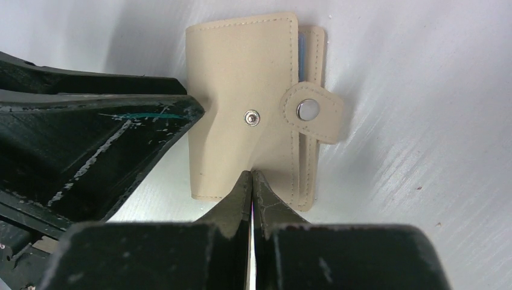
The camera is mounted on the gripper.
Prompt: How far are the gripper fingertips from the card holder near 241,72? Tell me briefly.
Response: It's 5.7cm.

